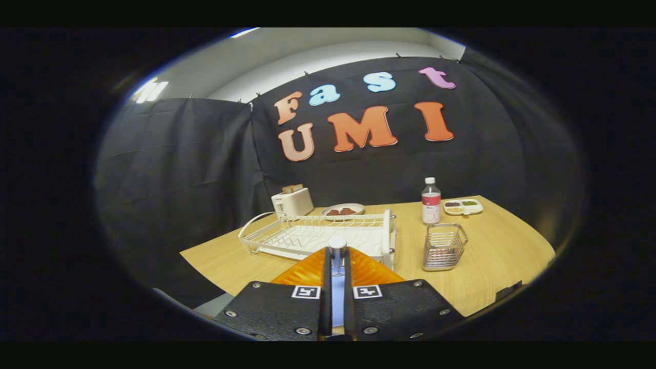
In this image, which is closer: the spot at pixel (357, 86) or the spot at pixel (426, 91)?
the spot at pixel (426, 91)

How far is the white toaster from me, looking through this camera, in m? A rough figure will do.
0.73 m

What depth would a depth sensor at the camera report for the small divided tray, in m? A rough figure will do.
0.50 m

